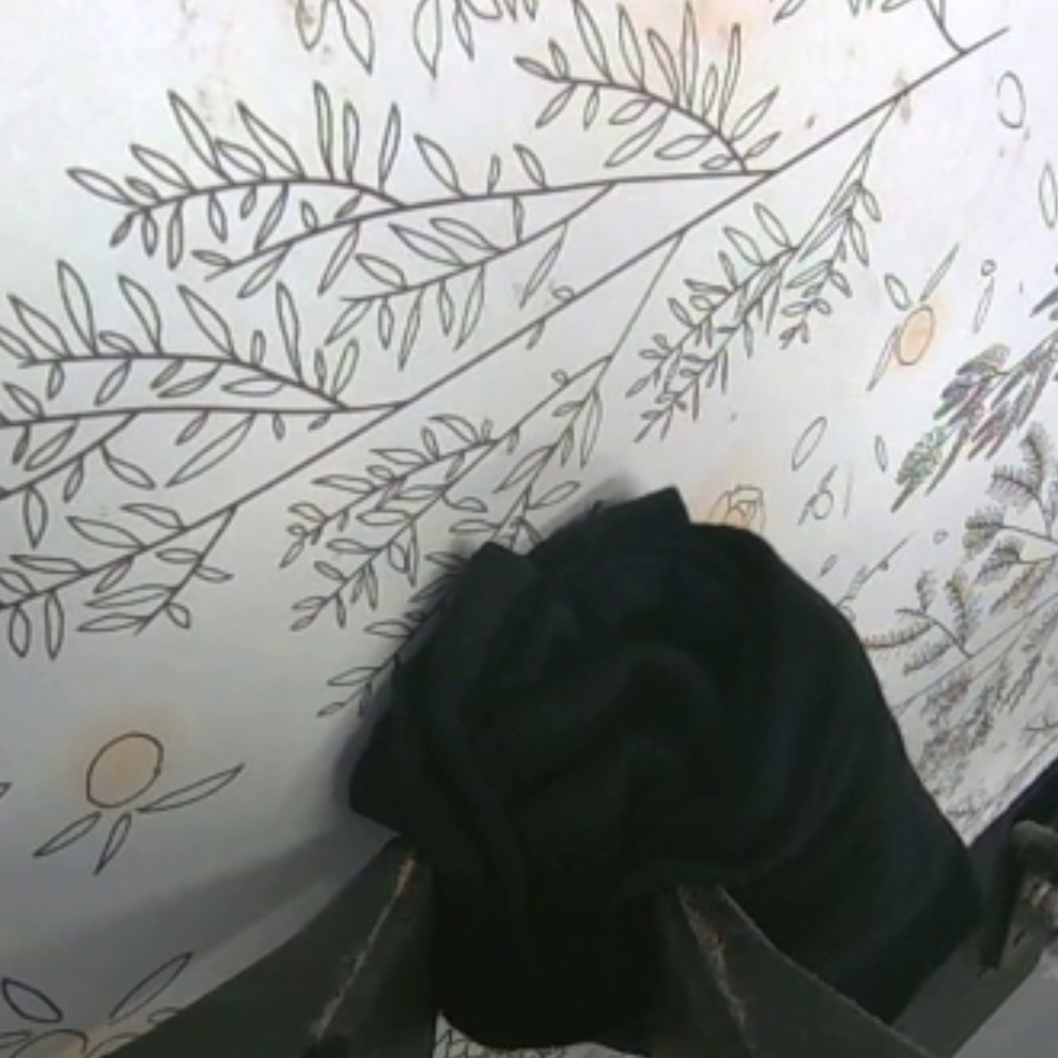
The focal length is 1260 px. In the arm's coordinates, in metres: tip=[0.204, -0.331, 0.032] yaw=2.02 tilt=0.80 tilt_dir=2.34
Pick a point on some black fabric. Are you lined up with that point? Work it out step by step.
Black fabric: pixel (633, 710)
Where the gripper would land if lowered straight down: (432, 794)
Offset right in the image ~ 0.009 m
Offset up in the image ~ 0.022 m
Image right, in the arm's axes = (cos(yaw), sin(yaw)) = (cos(2.02), sin(2.02)) = (-0.434, 0.901)
Image up, in the arm's axes = (-sin(yaw), cos(yaw)) = (-0.901, -0.434)
Move = offset right * image right + offset up * image up = 0.009 * (-0.434, 0.901) + 0.022 * (-0.901, -0.434) = (-0.024, -0.001) m
Target = tip + move = (0.204, -0.331) + (-0.024, -0.001) = (0.180, -0.332) m
Length of the move = sqrt((-0.024)**2 + (-0.001)**2) = 0.024 m
Lined up (within 0.02 m)? 0.024 >= 0.02, so no
